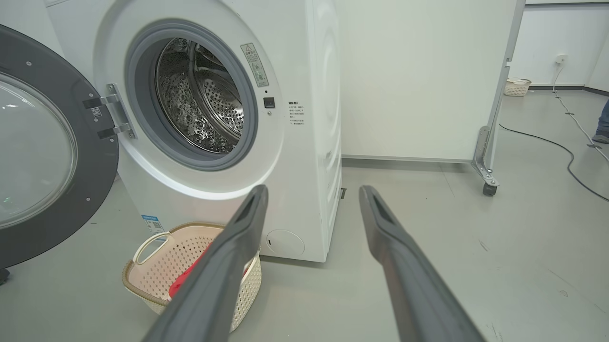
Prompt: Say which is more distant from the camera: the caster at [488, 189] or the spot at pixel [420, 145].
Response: the spot at pixel [420, 145]

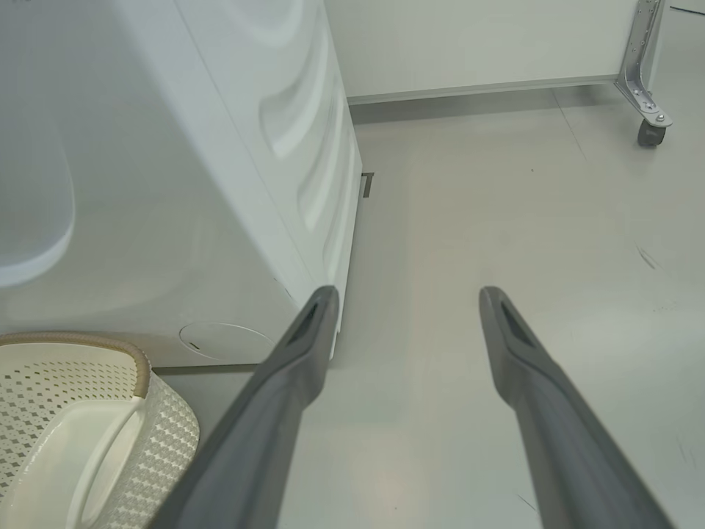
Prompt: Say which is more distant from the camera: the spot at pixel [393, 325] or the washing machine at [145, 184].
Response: the spot at pixel [393, 325]

